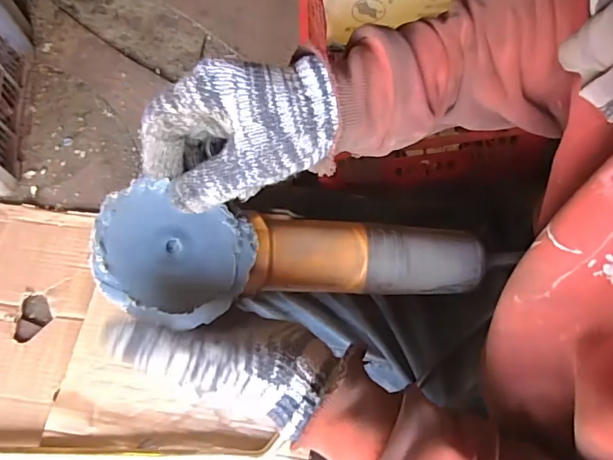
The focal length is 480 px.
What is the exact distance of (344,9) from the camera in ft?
2.780

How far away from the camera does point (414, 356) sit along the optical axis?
0.408 meters

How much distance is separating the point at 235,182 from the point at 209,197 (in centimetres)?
2.3

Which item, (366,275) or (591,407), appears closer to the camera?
(591,407)

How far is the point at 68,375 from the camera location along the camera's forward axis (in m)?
0.617

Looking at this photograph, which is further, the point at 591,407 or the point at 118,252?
the point at 118,252

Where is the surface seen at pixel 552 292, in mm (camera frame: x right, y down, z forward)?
(159, 40, 308)

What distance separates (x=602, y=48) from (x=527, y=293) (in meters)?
0.155

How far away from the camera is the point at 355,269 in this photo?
14.61 inches

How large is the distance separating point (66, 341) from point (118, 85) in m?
0.431

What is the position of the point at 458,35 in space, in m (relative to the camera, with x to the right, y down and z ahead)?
(0.102, -0.130, 0.317)

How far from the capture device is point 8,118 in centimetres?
77.2

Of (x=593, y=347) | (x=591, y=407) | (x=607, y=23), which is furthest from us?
(x=593, y=347)

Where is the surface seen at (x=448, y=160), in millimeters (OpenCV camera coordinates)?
(197, -96, 661)

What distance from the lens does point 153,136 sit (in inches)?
11.82

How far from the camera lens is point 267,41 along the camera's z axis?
0.897m

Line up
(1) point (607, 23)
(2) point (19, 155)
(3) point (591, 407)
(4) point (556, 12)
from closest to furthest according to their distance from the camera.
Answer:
(1) point (607, 23)
(3) point (591, 407)
(4) point (556, 12)
(2) point (19, 155)

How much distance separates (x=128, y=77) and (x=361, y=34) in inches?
23.73

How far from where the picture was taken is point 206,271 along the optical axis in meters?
0.326

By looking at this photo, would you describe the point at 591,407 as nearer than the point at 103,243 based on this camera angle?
Yes

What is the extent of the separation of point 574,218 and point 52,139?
2.545 ft

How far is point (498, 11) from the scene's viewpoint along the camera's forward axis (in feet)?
1.054

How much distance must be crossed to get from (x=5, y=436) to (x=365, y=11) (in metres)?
0.843
